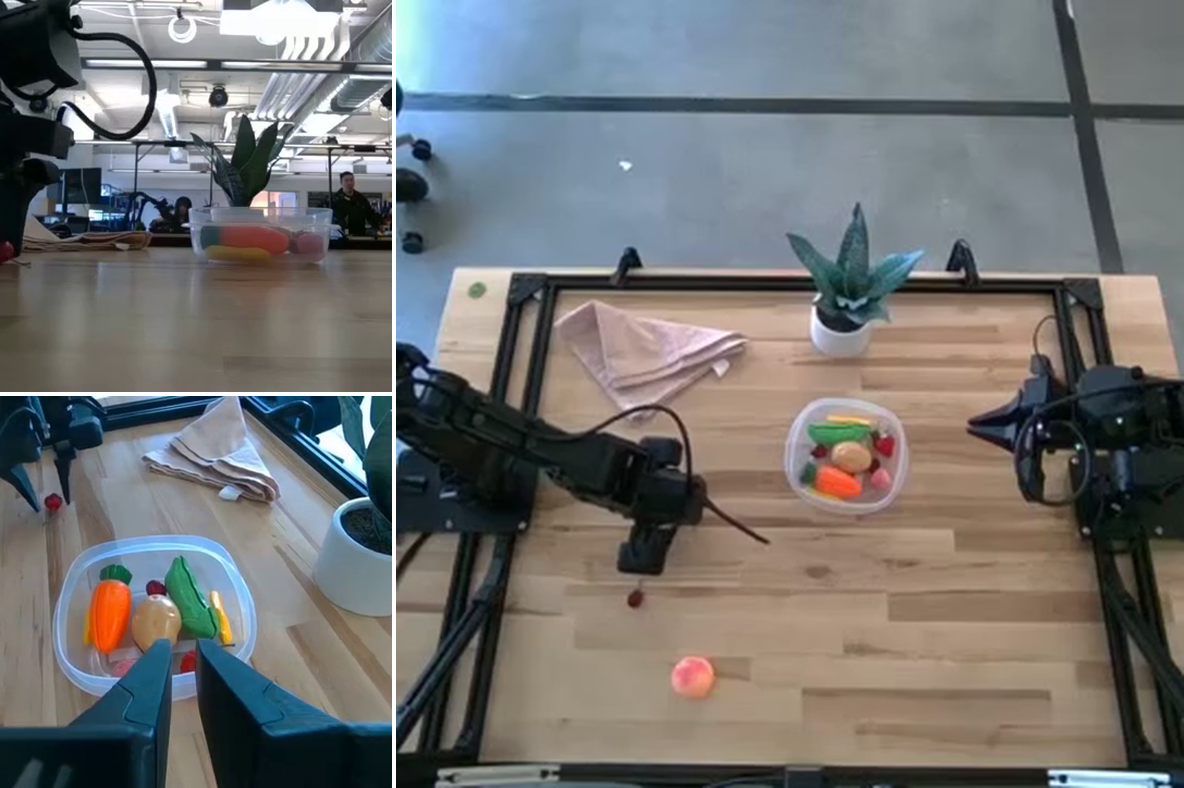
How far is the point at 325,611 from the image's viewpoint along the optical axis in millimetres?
389

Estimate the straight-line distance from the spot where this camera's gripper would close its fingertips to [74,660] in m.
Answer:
0.25

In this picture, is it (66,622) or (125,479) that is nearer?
(66,622)

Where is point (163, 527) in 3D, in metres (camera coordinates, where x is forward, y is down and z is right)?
(0.487, -0.089, -0.045)

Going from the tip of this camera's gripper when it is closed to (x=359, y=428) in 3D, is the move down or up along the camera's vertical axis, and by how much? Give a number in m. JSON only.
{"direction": "up", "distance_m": 0.148}

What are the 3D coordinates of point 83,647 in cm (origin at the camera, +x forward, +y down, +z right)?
(33.3, 5.4, -11.0)

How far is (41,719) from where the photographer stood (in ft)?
0.95

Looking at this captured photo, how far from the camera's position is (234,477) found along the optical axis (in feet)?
1.79

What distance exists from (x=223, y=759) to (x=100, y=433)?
1.476 ft

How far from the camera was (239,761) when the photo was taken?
70mm

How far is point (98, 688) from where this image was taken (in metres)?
0.30

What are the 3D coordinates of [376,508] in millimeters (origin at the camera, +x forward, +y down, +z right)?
(332, -73, 157)

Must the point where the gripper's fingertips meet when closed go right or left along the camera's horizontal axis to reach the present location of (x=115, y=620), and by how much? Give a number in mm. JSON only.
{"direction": "left", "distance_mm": 72}

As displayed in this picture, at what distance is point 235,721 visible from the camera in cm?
7.1

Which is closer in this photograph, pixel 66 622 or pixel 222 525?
pixel 66 622

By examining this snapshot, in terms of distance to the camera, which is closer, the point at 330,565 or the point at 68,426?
the point at 330,565

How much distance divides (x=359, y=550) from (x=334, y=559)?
0.109ft

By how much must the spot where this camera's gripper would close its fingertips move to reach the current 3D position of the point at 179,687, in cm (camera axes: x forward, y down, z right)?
(18.9, 6.1, -1.1)

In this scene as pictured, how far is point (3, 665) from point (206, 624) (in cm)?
20.3

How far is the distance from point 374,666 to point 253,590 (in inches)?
5.38

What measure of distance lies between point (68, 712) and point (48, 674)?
48 millimetres

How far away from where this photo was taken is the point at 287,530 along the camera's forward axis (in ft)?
1.59

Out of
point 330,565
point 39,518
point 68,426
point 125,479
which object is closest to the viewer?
point 330,565

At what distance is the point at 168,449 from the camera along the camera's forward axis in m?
0.63

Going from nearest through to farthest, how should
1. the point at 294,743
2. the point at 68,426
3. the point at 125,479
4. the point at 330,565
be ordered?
the point at 294,743, the point at 330,565, the point at 68,426, the point at 125,479

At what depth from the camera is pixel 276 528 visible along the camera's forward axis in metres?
0.49
